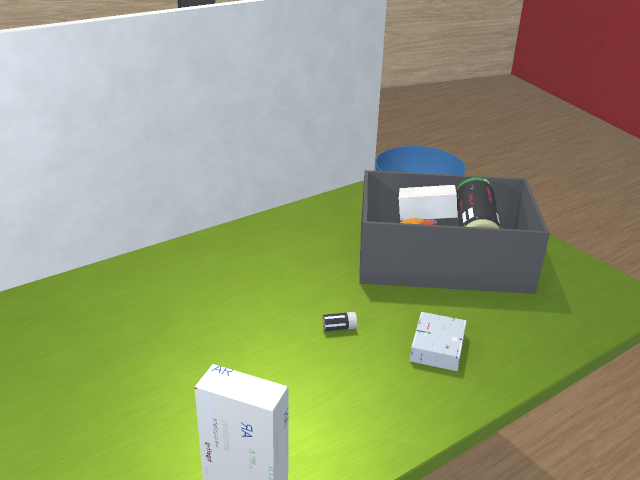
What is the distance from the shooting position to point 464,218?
1167 mm

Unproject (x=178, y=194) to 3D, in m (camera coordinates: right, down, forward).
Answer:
(-0.299, -0.096, 1.449)

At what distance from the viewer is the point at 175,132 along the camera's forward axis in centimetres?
138.0

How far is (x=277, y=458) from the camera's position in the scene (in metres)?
0.729

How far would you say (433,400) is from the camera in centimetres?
94.3

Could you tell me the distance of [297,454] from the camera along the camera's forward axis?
0.856 metres

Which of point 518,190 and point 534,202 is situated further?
point 518,190

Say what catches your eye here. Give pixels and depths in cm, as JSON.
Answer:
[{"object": "jar", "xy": [477, 204], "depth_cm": 117.1}, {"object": "box", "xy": [438, 341], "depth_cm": 100.7}]

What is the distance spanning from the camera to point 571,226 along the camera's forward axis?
283.1 cm

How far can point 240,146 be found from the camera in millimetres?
1489

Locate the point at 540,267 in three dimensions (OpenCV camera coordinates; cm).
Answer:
(36.6, 4.6, 113.8)

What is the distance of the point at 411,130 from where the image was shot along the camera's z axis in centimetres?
368.0

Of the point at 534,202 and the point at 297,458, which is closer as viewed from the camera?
the point at 297,458

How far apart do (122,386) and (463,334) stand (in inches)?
19.55

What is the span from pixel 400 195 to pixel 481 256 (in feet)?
0.618

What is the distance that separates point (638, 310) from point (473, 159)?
2315 millimetres

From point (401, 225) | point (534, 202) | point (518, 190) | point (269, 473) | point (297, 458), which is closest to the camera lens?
point (269, 473)

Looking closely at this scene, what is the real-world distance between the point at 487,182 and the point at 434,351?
378 millimetres
